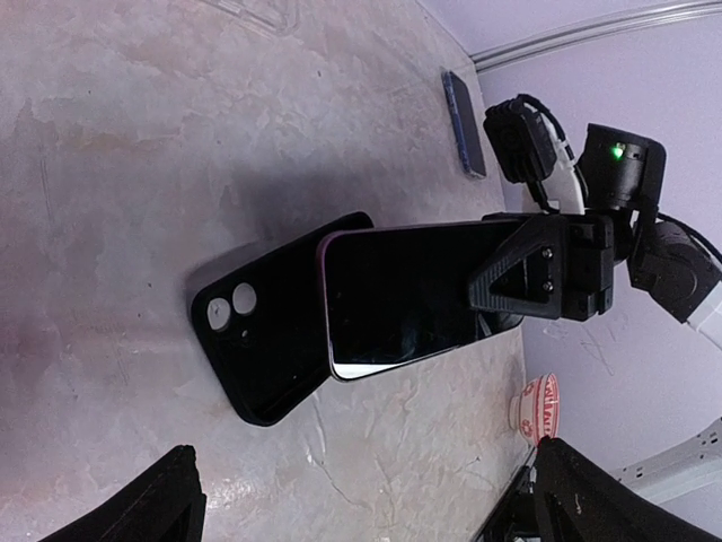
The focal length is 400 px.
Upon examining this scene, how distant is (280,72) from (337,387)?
0.208m

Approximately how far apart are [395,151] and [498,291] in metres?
0.180

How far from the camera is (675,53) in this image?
0.488m

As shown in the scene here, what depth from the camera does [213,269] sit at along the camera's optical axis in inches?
7.25

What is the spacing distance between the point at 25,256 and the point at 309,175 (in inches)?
6.92

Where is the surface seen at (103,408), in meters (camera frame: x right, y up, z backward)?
(-0.103, -0.054, -0.129)

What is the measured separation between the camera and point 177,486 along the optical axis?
8.0cm

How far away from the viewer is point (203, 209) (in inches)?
7.21

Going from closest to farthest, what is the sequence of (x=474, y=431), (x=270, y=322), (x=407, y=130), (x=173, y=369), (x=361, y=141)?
1. (x=173, y=369)
2. (x=270, y=322)
3. (x=361, y=141)
4. (x=407, y=130)
5. (x=474, y=431)

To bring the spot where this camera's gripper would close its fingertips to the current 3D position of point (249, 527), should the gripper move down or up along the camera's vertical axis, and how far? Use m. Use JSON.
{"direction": "down", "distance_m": 0.082}

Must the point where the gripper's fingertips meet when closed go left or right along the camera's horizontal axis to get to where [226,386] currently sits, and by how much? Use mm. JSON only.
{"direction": "left", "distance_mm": 66}

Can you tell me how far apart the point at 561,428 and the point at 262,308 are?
67.0cm

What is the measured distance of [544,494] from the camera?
8.5 centimetres

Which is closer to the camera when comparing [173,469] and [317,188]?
[173,469]

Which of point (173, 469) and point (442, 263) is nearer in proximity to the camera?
point (173, 469)

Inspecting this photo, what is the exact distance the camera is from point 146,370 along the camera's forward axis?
0.485 feet

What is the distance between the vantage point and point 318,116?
0.869 ft

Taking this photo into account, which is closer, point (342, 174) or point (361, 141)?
point (342, 174)

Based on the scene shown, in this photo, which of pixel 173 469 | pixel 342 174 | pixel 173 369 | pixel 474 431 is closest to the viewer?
pixel 173 469

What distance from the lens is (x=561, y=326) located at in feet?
2.142

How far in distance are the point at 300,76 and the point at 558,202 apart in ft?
0.657

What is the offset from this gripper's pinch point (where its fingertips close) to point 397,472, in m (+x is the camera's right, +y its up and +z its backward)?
(0.026, -0.105, -0.189)

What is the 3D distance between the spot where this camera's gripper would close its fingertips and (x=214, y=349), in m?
0.106

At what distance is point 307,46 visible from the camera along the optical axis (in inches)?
10.41

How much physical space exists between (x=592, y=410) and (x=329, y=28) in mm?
711

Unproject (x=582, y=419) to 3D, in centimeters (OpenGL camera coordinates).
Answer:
(40.4, -27.0, -62.1)

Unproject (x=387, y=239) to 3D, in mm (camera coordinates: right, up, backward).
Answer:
(12, 15, -187)
